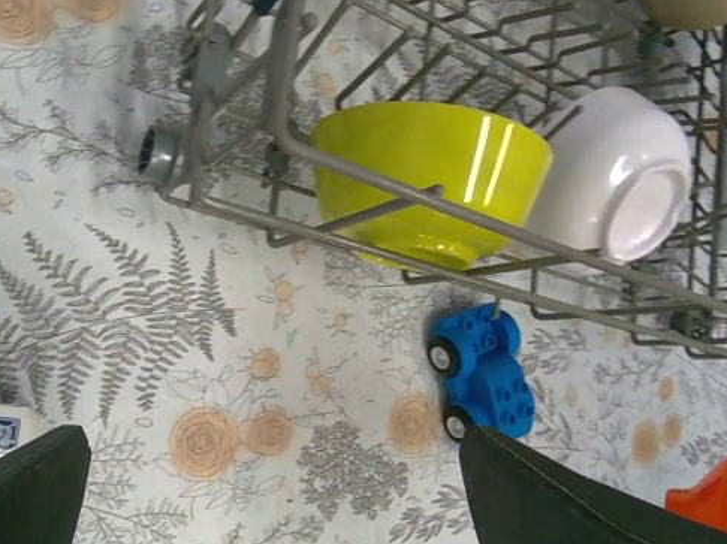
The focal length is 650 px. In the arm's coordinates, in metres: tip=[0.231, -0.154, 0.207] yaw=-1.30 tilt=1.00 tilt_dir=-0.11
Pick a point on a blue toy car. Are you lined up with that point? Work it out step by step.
Blue toy car: pixel (476, 338)
Where the gripper would land if it went straight down: (84, 393)
Gap right in the picture ≈ 0.249 m
Gap up in the picture ≈ 0.032 m
Picture right, in the arm's axes = (cos(yaw), sin(yaw)) = (cos(-1.30), sin(-1.30)) = (0.267, -0.964)
Picture up, in the arm's axes = (-sin(yaw), cos(yaw)) = (0.964, 0.267)
Move = gap right × picture right + gap up × picture up = 0.249 × (0.267, -0.964) + 0.032 × (0.964, 0.267) = (0.097, -0.231) m
Goal = tip + move = (0.231, -0.154) + (0.097, -0.231) = (0.328, -0.385) m
Length of the move = √(0.097² + (-0.231)²) = 0.251 m
Lined up (within 0.02 m)? 0.251 ≥ 0.02, so no
